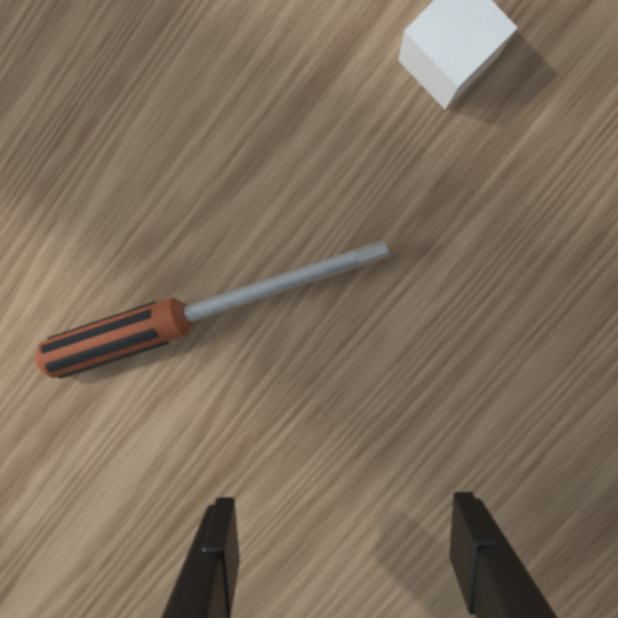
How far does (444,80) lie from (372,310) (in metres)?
0.07

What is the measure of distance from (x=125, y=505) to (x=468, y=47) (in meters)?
0.19

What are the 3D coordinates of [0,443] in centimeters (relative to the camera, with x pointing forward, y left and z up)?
(19.9, 11.6, -5.1)

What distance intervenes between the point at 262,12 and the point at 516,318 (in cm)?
13.1

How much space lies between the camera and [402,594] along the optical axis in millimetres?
191

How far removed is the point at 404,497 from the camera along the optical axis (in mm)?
188

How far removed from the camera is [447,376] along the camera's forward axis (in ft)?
0.60

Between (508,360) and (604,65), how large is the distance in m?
0.10

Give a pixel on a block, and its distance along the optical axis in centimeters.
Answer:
(455, 39), 15.3 centimeters

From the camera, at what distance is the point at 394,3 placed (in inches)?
6.87

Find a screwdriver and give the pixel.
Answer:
(176, 318)

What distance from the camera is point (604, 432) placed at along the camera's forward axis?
0.590 feet

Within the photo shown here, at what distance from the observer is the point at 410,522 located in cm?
18.8

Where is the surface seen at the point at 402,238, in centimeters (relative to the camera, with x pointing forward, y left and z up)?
(18.0, -3.1, 2.4)

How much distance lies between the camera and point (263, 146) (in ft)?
0.60

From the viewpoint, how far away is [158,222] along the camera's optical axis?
0.19m
